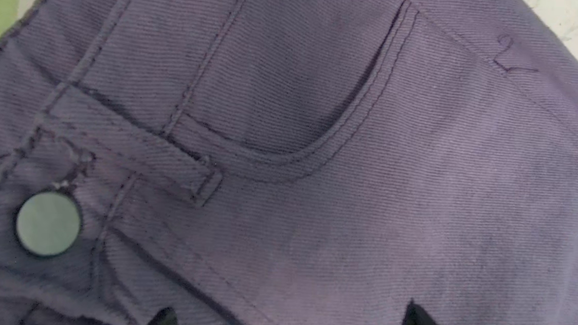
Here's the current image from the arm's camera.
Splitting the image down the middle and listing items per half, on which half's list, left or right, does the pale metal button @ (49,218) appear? Left.
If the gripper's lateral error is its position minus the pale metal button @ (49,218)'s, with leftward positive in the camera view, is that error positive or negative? Negative.
